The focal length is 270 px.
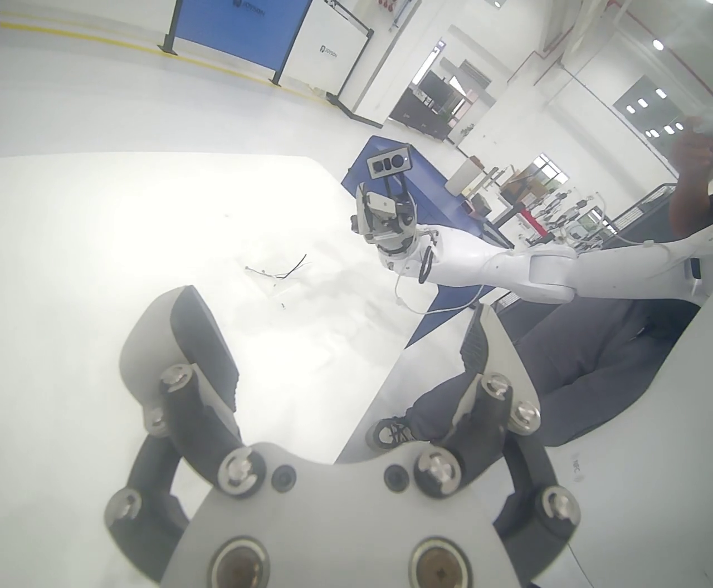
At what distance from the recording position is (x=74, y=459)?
208 mm

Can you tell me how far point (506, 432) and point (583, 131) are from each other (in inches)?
275.51

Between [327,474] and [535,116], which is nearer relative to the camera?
[327,474]

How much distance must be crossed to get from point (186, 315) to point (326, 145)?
11.181ft

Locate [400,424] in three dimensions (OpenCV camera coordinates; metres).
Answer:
(0.244, 0.581, 1.177)

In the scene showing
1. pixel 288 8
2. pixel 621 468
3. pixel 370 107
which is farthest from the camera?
pixel 370 107

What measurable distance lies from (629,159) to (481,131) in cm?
270.7

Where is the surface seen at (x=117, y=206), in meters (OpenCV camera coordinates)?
(-0.338, -0.128, 0.375)

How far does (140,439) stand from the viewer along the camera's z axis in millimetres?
244

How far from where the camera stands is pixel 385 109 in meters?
4.231

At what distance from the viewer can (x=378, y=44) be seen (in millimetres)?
3506

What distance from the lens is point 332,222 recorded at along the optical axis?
695 millimetres

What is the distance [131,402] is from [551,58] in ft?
23.888

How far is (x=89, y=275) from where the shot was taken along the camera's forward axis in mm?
302

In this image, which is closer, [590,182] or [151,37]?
[151,37]

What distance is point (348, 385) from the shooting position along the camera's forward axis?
41.8 cm

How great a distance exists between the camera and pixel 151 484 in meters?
0.063

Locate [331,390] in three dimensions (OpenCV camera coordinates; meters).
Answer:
(-0.022, 0.143, 0.396)

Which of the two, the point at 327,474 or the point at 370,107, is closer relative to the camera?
the point at 327,474

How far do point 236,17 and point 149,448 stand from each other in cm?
378.9

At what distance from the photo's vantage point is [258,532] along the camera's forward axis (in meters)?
0.049

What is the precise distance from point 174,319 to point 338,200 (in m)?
0.766

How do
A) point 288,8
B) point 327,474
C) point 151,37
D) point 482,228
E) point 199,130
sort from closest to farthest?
point 327,474 < point 482,228 < point 199,130 < point 151,37 < point 288,8
